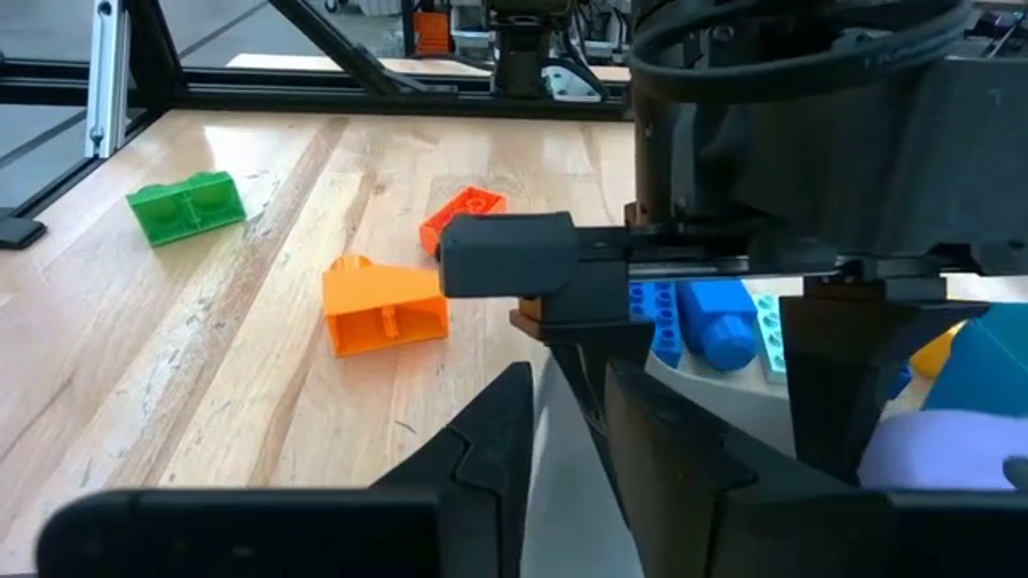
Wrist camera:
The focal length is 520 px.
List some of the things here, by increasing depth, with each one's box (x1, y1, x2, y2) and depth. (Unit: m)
1. purple toy: [859, 409, 1028, 491]; 0.159 m
2. orange toy block: [323, 255, 448, 356]; 0.267 m
3. green toy block: [127, 172, 246, 247]; 0.344 m

